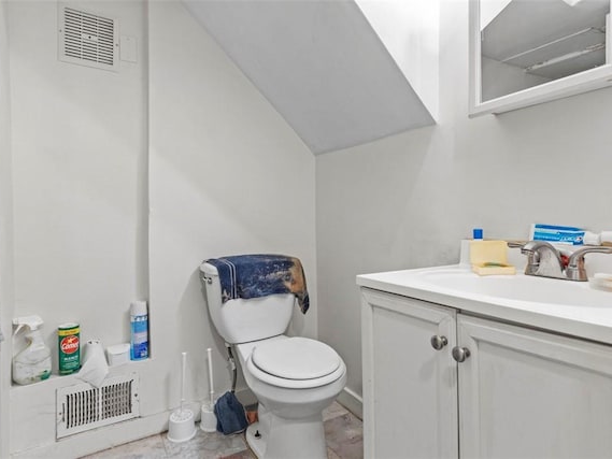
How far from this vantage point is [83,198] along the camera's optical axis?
5.38 feet

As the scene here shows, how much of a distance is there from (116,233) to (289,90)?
1.12 meters

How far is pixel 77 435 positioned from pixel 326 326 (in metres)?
1.26

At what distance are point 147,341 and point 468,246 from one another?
1487mm

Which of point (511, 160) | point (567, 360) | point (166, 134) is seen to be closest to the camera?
point (567, 360)

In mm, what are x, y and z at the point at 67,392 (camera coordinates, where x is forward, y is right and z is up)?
(1528, -1011, -692)

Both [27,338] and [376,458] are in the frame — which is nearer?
[376,458]

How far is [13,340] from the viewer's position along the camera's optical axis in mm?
1498

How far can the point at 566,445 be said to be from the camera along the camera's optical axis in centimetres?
61

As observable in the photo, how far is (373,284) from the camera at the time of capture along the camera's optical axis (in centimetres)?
100

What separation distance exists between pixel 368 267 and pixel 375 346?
0.78 m

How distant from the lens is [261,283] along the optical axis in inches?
67.5

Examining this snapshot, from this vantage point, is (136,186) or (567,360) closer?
(567,360)

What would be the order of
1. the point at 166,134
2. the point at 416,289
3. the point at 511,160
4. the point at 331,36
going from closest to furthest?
the point at 416,289, the point at 511,160, the point at 331,36, the point at 166,134

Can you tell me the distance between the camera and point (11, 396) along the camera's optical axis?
1.42 metres

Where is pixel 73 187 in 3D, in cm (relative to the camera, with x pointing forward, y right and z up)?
(162, -104, 19)

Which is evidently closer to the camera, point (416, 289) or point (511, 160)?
point (416, 289)

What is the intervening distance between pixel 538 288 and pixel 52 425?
189 centimetres

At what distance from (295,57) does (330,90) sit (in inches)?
8.7

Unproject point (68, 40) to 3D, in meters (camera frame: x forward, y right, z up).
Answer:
(1.60, -1.05, 0.84)

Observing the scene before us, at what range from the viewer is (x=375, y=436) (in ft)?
3.34

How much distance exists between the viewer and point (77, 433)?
1554 mm

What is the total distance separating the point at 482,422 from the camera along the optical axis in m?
0.74
